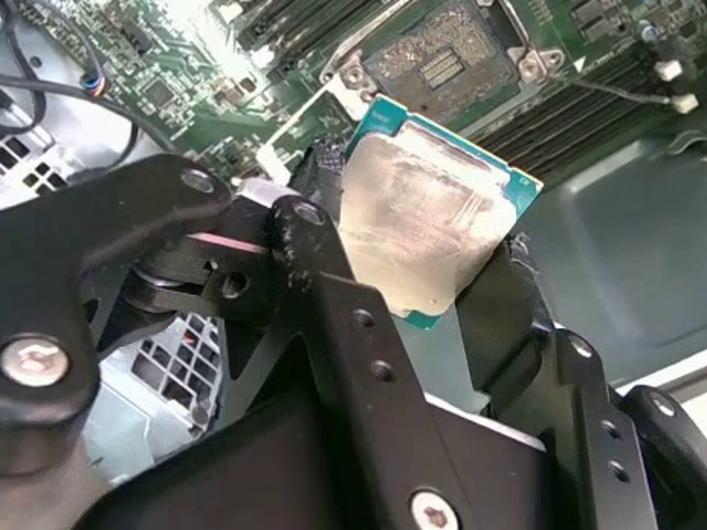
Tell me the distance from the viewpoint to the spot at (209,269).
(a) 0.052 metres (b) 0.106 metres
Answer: (b)
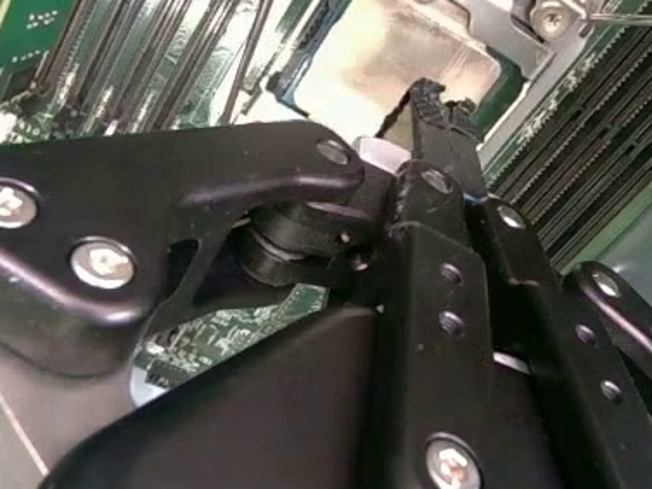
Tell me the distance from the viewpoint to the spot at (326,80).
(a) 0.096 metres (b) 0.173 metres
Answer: (b)
